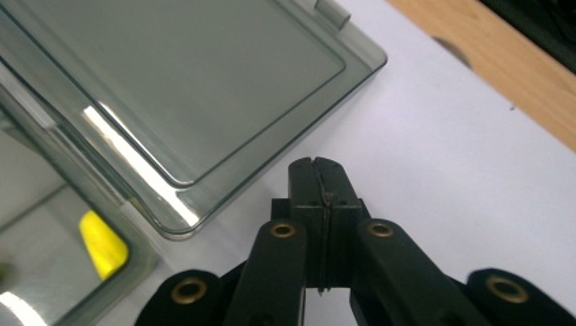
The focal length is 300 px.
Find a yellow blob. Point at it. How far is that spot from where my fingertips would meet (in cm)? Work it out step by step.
Where the fingertips would meet: pixel (310, 180), depth ≈ 11.2 cm
Yellow blob: pixel (105, 243), depth ≈ 9.7 cm
Ahead = object depth − fingertip depth = 9.7 − 11.2 = -1.5 cm
Right of the fingertips ≈ -6.9 cm
Down from the fingertips ≈ 2.0 cm
Total distance = √(ahead² + right² + down²) = √((-1.5)² + (-6.9)² + 2.0²) = 7.3 cm
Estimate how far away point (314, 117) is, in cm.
13.9
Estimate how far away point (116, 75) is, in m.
0.125
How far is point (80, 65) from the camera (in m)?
0.123
